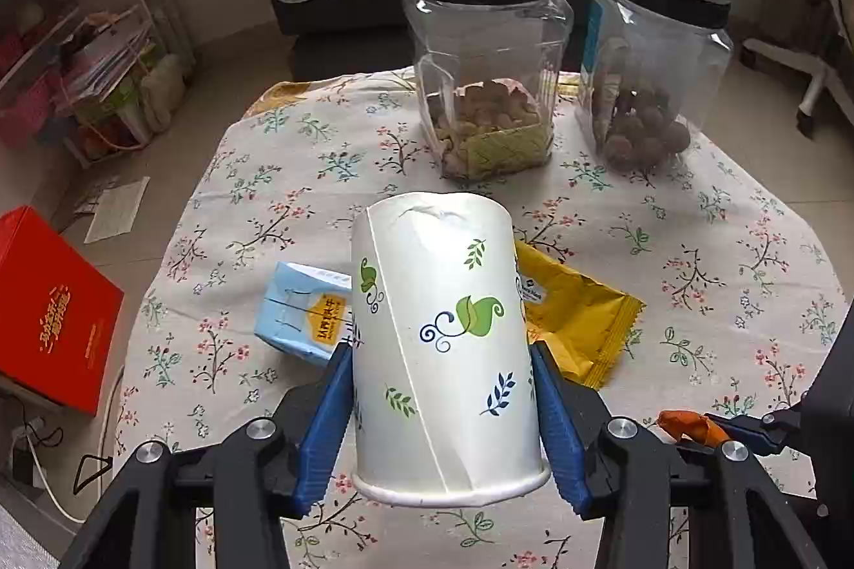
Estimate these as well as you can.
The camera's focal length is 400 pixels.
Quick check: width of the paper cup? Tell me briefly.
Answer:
Something like 4.4 cm.
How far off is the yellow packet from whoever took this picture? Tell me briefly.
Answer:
Close to 22.1 cm.
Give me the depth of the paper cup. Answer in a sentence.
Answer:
The paper cup sits about 8.3 cm away.
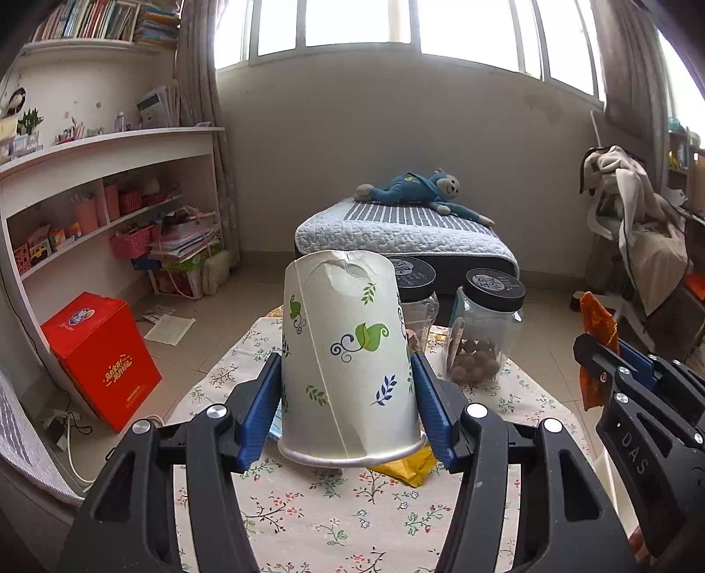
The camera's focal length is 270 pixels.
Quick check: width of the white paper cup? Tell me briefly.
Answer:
Something like 4.7 cm.
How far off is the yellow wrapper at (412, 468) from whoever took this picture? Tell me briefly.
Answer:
Close to 25.5 cm.
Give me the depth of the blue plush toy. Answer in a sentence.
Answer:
The blue plush toy sits about 84.6 cm away.
